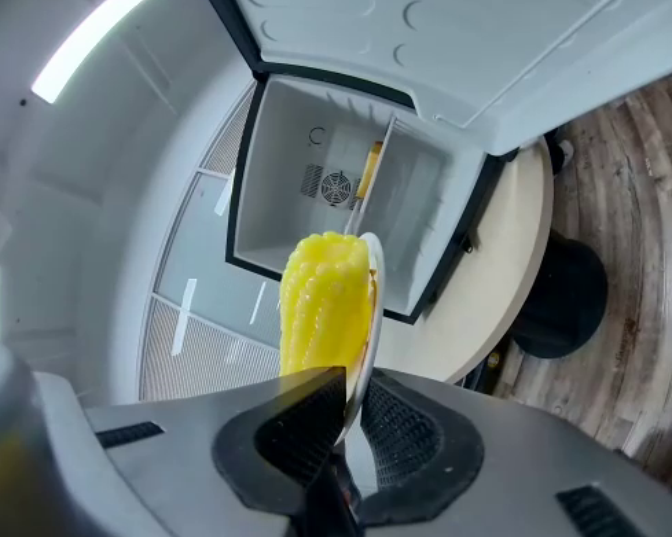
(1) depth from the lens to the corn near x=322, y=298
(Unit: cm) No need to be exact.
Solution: Estimated at 11 centimetres.
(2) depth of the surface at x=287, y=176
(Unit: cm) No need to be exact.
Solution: Estimated at 51 centimetres.
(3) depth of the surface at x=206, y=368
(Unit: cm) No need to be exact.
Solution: Estimated at 139 centimetres.
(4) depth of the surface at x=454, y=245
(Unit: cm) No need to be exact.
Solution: Estimated at 35 centimetres.
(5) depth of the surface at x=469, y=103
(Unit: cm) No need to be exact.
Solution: Estimated at 19 centimetres.
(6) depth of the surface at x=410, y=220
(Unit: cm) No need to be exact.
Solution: Estimated at 53 centimetres.
